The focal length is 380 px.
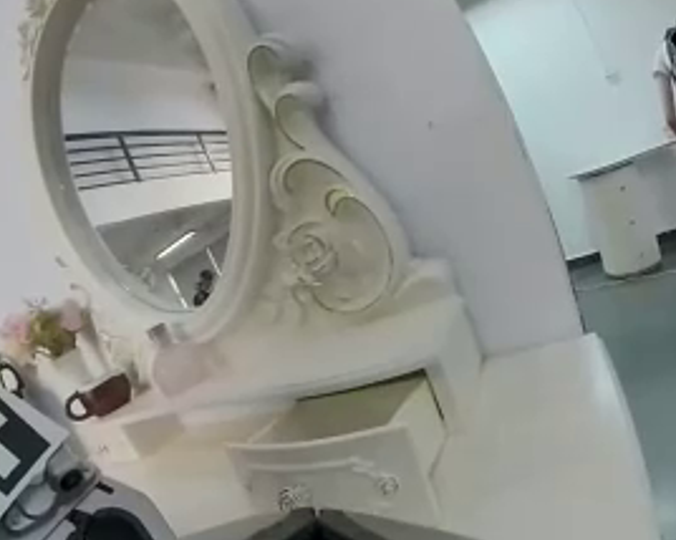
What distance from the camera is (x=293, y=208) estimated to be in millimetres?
435

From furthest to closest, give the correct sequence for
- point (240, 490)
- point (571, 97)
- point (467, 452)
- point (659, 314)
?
1. point (571, 97)
2. point (659, 314)
3. point (240, 490)
4. point (467, 452)

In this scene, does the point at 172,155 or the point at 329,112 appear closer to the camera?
the point at 329,112

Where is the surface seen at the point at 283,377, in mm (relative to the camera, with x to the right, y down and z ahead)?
(-55, 108, 371)

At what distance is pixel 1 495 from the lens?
0.156 m

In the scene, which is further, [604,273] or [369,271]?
[604,273]

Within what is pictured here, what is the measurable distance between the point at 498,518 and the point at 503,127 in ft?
1.143

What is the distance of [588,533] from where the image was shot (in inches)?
6.33

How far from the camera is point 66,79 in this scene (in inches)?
24.84

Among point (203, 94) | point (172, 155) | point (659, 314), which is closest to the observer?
point (203, 94)

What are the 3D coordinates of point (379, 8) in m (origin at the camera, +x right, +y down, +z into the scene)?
(0.046, -0.285, 0.384)

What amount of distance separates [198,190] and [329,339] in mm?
328

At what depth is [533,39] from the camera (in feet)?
7.977

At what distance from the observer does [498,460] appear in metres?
0.255

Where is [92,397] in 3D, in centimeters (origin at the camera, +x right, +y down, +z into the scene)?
(-45.3, 22.3, 59.4)

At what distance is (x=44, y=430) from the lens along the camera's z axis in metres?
0.209

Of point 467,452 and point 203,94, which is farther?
point 203,94

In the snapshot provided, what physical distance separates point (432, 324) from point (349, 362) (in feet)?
0.274

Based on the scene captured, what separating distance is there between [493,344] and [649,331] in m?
1.866

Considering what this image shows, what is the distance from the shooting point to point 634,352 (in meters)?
1.538

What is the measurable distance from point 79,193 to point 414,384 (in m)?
0.755

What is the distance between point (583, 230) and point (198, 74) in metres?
2.890

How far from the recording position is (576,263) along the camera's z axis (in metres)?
2.672
